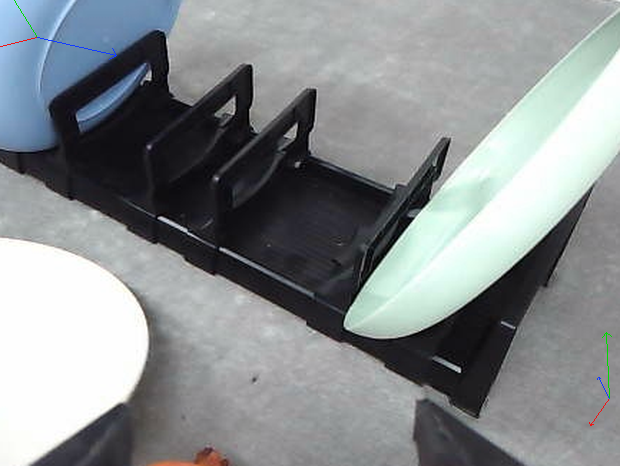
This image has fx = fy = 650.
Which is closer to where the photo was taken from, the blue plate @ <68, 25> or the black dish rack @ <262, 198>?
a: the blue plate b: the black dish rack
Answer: a
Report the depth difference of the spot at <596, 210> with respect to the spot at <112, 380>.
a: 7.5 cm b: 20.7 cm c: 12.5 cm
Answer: c
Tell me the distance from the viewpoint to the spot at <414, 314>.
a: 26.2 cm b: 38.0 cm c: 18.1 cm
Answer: a
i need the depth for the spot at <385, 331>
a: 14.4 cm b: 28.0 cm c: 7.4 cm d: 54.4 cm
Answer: b
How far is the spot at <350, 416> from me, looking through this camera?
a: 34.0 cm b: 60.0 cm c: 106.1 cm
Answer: a
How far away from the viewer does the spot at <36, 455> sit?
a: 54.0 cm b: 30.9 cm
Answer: b
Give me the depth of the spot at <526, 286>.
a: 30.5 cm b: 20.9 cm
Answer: a
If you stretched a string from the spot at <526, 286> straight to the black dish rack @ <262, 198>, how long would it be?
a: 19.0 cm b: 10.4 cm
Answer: a
